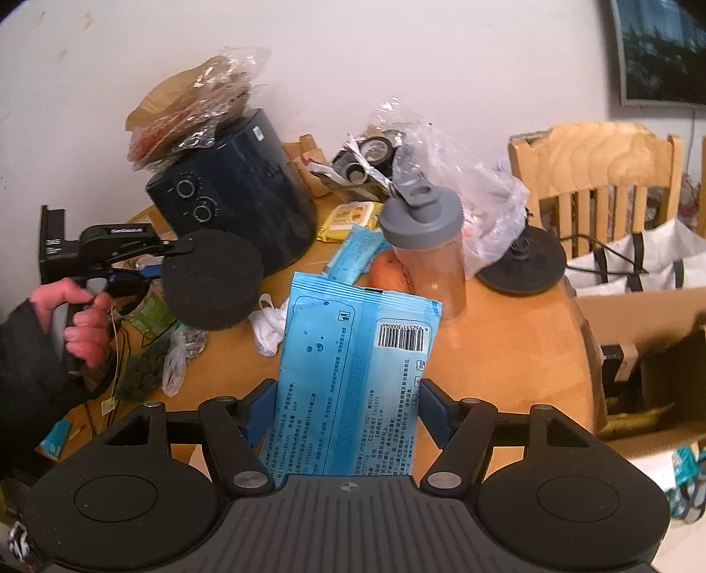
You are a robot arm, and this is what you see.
between the light blue wet-wipe pack @ (353, 366) and the point at (579, 96) which is further from camera
Use a full sentence.
For the light blue wet-wipe pack @ (353, 366) versus the point at (579, 96), the deeper object is the point at (579, 96).
Is the table @ (507, 353) farther from the camera than the point at (294, 225), or is it the other way around? Use a full sentence.
Between the point at (294, 225) and the table @ (507, 353), the one that lies farther from the camera is the point at (294, 225).
Find a shaker bottle. Give the pixel, then the depth in cm.
(423, 247), 31 cm
depth from camera for the dark blue air fryer
No need to be exact. Use a full sentence.
The distance from the camera to the dark blue air fryer comes out to 49 cm.
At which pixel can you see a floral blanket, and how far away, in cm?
I'd need a view that shows the floral blanket, and this one doesn't.
